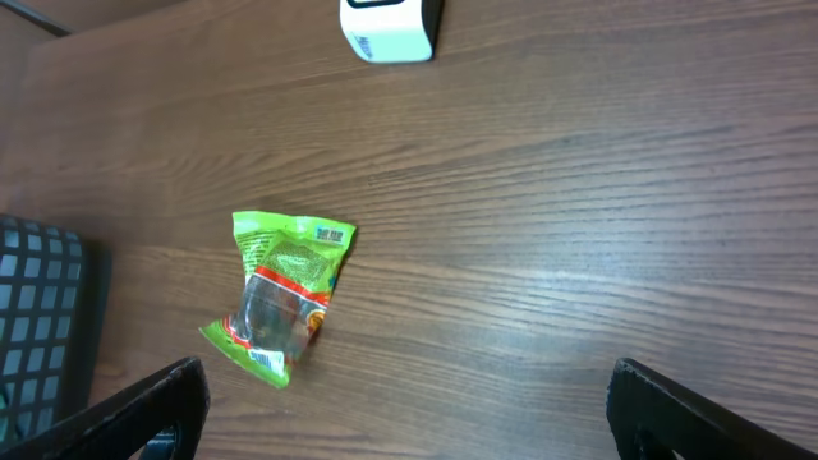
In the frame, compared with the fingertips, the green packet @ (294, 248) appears higher.
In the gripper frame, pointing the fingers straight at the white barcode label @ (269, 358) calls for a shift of 12.4 cm to the left and 19.1 cm down.
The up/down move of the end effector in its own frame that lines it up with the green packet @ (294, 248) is 12.4 cm down.
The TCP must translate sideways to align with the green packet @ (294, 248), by 11.5 cm to the left.
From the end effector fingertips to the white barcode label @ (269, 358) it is 31.5 cm.
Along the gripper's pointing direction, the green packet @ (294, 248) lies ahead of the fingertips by 30.4 cm.
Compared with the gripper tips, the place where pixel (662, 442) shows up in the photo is lower.
